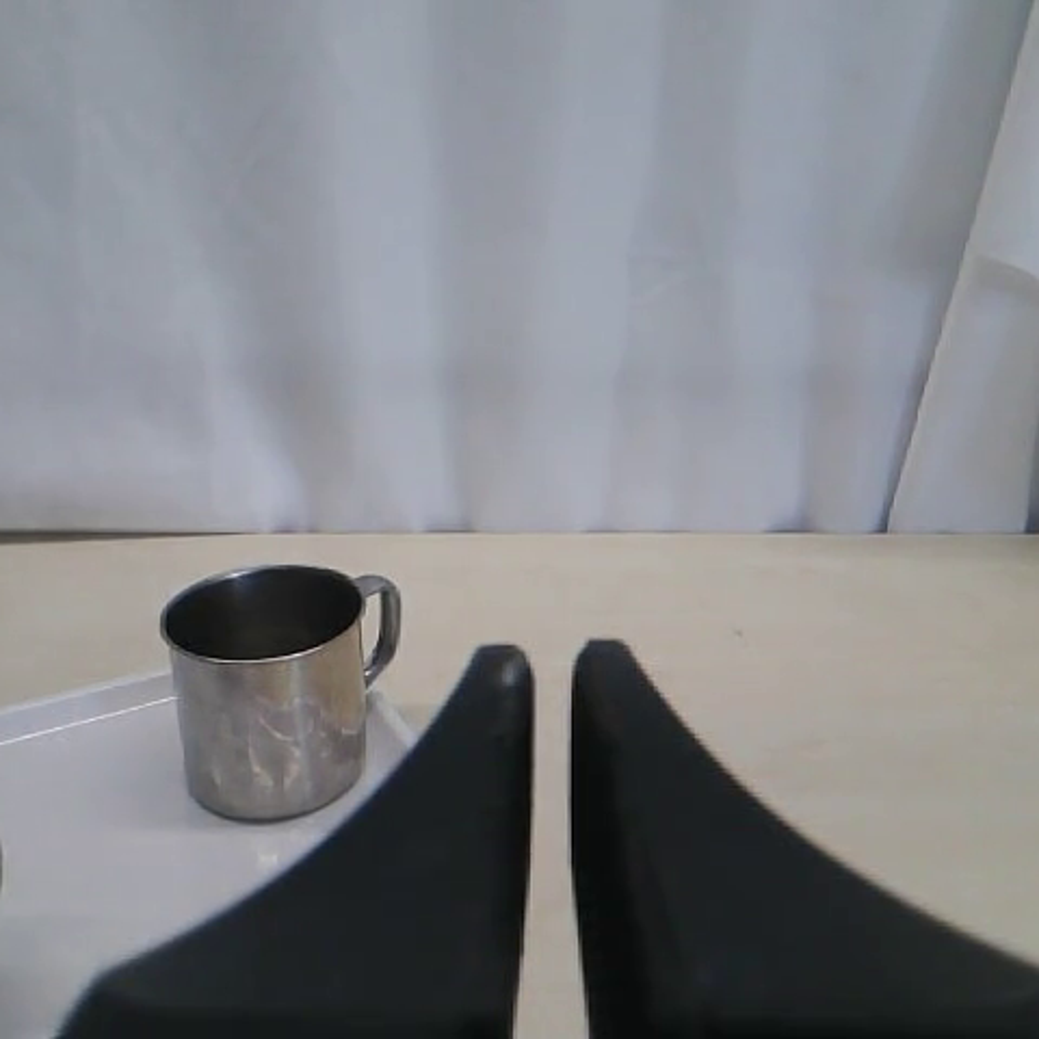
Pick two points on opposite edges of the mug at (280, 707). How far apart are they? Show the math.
Physical span: about 10.7 cm
Edge pixels: (280, 566), (280, 817)
Span in pixels = 817 - 566 = 251 px
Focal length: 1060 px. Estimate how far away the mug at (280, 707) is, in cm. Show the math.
Distance = focal length * physical span / span in pixels = 1060 * 10.7 / 251 = 45.2 cm
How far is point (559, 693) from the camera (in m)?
0.55
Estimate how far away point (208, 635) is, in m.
0.46
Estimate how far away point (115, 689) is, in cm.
51.4
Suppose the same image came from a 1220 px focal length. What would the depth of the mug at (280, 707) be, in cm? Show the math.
Distance = focal length * physical span / span in pixels = 1220 * 10.7 / 251 = 52.0 cm
